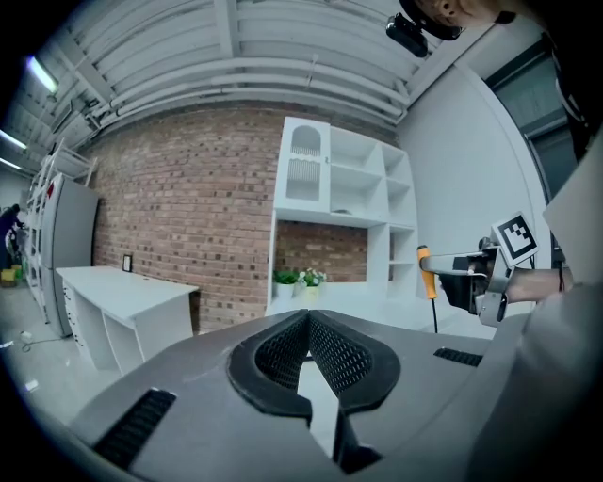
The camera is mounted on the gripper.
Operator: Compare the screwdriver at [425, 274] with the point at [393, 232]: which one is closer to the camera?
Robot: The screwdriver at [425, 274].
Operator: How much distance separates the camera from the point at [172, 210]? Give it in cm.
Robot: ~87.4 centimeters.
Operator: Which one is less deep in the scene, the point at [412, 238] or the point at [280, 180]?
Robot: The point at [280, 180].
